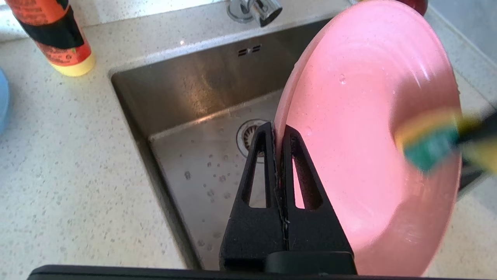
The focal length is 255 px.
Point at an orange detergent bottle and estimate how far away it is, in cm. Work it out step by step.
Position in the image: (52, 34)
Endpoints: (35, 43), (74, 19)
Size in pixels = √((74 − 35)² + (43 − 19)²) = 46 px
Actual size ≈ 5.3 cm
Depth = focal length × actual size / size in pixels = 255 × 5.3 / 46 = 29.4 cm
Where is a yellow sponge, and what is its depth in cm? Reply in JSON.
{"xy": [430, 144], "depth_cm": 19.4}
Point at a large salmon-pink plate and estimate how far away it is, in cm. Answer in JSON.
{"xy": [372, 128], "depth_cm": 18.7}
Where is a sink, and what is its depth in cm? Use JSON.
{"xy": [186, 116], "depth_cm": 56.4}
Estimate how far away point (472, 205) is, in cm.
37.6
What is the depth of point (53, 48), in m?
0.306
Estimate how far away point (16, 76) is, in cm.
33.5
